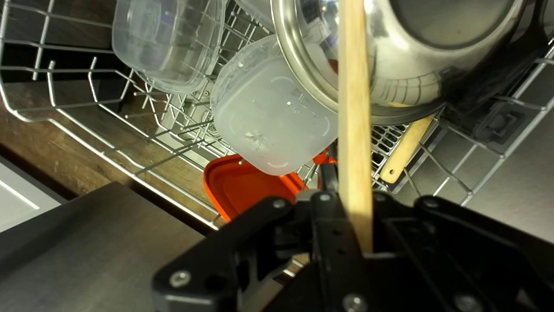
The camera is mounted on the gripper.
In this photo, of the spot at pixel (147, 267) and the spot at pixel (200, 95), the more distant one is the spot at pixel (147, 267).
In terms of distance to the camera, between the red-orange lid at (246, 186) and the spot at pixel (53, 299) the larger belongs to the spot at pixel (53, 299).
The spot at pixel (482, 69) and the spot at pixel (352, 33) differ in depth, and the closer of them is the spot at pixel (352, 33).
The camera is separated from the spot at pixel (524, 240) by 100 mm.
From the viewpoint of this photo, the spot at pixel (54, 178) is 1286 mm away.
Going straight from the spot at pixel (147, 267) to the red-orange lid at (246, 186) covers 615 mm.
